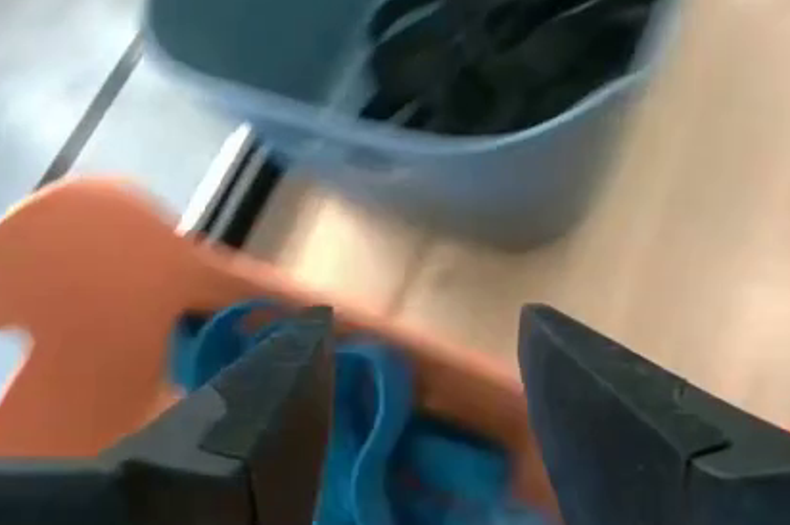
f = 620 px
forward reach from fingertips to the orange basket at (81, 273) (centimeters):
11.5
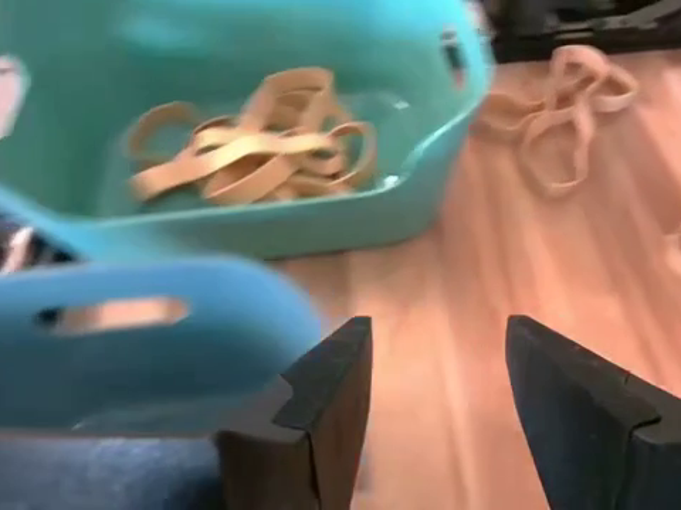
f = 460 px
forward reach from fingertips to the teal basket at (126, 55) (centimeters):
26.5
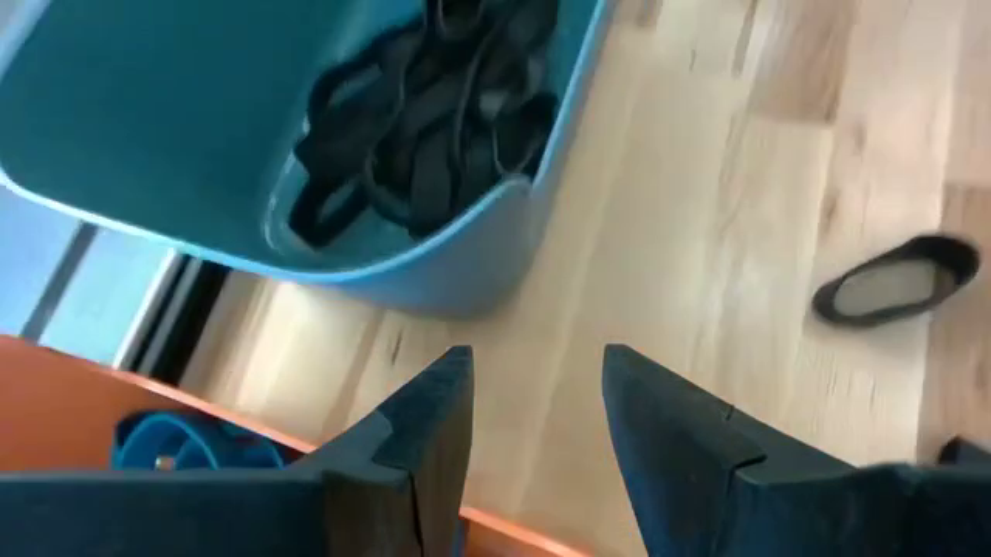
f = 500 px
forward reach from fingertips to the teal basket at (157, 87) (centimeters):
13.0
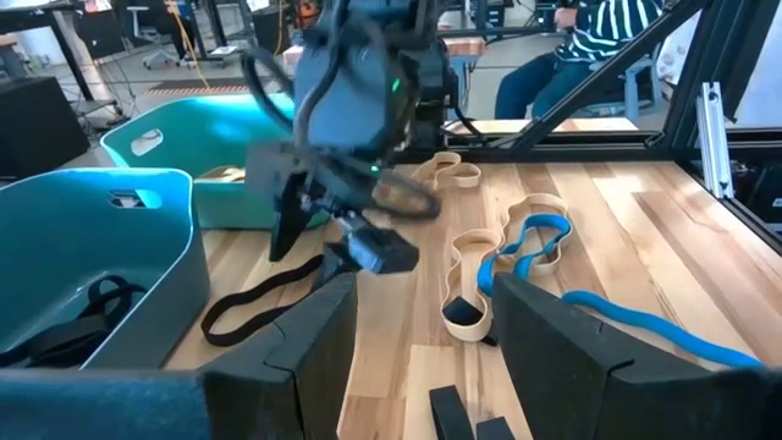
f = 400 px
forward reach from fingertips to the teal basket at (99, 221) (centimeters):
27.9
